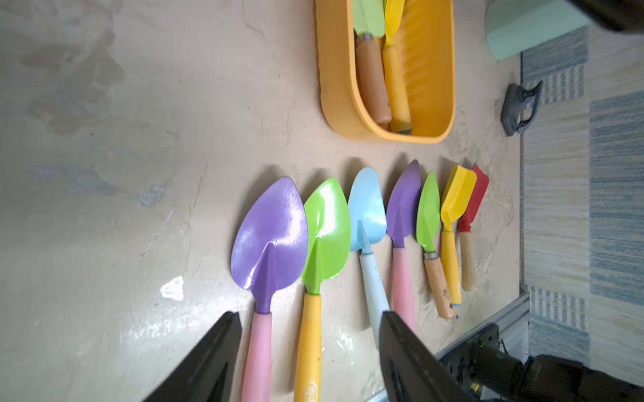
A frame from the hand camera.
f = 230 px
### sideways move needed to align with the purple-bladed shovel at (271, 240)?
left 3.5 cm

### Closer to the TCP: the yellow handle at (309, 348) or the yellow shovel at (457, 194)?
the yellow handle

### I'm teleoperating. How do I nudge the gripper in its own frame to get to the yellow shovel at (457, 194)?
right 23.1 cm, then down 7.2 cm, then forward 25.5 cm

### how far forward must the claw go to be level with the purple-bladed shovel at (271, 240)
approximately 10.0 cm

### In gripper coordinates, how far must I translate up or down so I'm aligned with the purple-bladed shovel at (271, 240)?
down 3.7 cm

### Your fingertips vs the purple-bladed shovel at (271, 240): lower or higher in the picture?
lower

